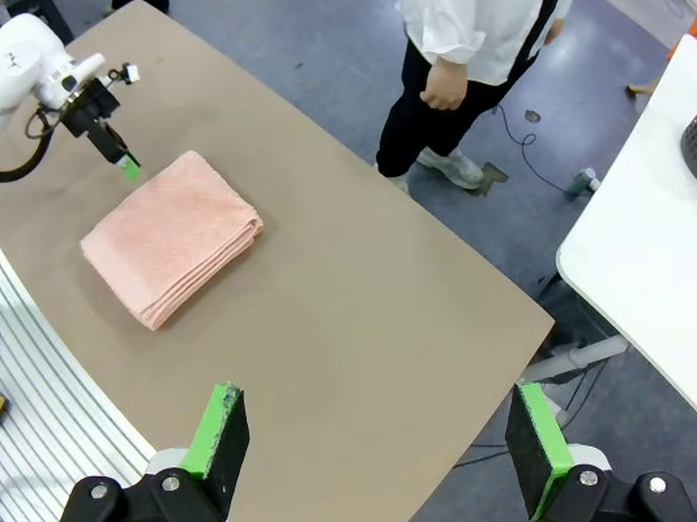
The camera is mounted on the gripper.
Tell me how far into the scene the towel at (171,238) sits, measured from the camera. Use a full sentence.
Looking through the camera, the towel at (171,238) is about 0.704 m away.
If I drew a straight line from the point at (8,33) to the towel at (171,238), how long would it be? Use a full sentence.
The real-world distance between the point at (8,33) and the towel at (171,238) is approximately 0.413 m.
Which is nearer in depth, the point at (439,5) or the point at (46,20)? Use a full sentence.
Measured from the camera, the closer of the point at (439,5) and the point at (46,20) is the point at (439,5).
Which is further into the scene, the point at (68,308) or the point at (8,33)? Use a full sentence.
Of the two, the point at (68,308) and the point at (8,33), the farther is the point at (68,308).
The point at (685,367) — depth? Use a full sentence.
From the viewpoint of this photo, the point at (685,367) is 0.777 m away.
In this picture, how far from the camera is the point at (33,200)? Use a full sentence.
Looking through the camera, the point at (33,200) is about 0.766 m away.
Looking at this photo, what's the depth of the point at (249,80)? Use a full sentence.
The z-distance from the camera to the point at (249,80) is 0.897 m.
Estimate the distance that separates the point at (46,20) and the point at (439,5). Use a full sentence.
Measured in 3D, the distance from the point at (46,20) to the point at (439,5) is 2.370 m.
